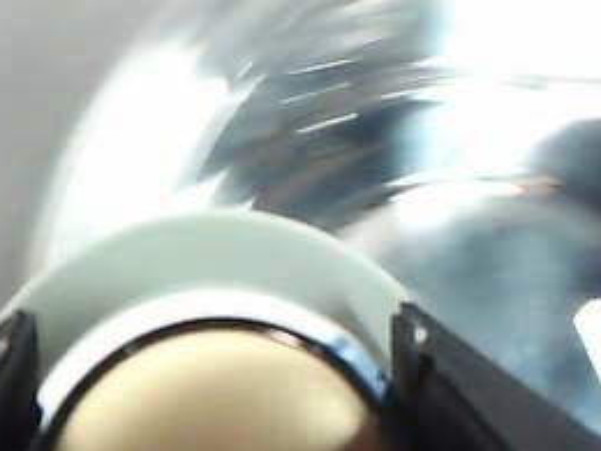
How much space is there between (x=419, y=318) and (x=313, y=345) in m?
0.02

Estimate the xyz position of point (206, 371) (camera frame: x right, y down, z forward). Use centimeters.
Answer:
(-1.0, 1.5, 10.9)

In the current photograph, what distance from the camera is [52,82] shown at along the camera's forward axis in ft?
1.35

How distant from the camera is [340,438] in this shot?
0.11 m

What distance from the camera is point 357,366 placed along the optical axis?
0.11 meters

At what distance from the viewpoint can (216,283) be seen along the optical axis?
11.9 cm

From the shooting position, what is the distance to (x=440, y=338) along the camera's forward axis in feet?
0.40

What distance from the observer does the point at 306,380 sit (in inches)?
4.33

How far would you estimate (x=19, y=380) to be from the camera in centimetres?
11.5

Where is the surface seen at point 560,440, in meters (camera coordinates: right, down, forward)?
(0.023, 0.019, 0.099)

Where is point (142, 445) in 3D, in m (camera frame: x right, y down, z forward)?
(-0.016, 0.022, 0.108)

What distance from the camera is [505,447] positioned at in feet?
0.32

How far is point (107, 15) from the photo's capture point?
420mm
